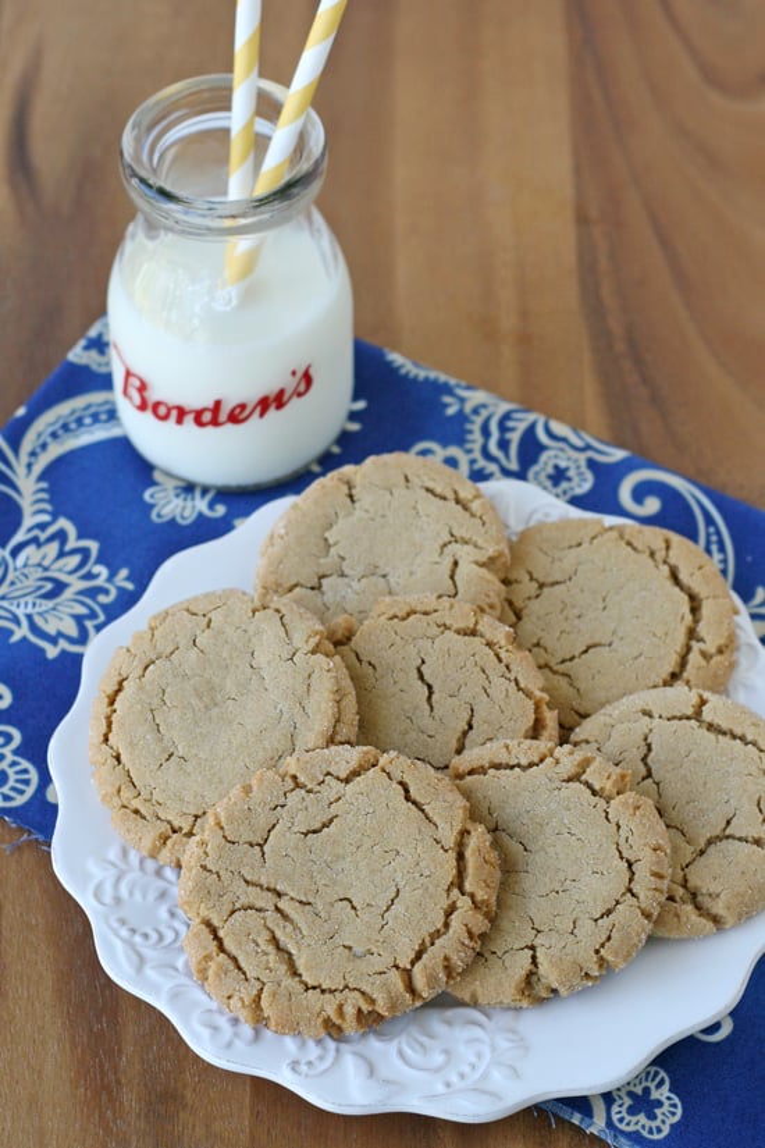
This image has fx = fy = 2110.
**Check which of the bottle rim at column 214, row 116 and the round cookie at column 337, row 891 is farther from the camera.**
The bottle rim.

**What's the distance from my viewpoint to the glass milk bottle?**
Approx. 22 inches.

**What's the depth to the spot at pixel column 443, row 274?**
Approx. 26 inches.

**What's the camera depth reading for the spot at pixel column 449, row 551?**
Approx. 22 inches.

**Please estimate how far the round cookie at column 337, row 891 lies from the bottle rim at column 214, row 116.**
Approx. 9 inches.

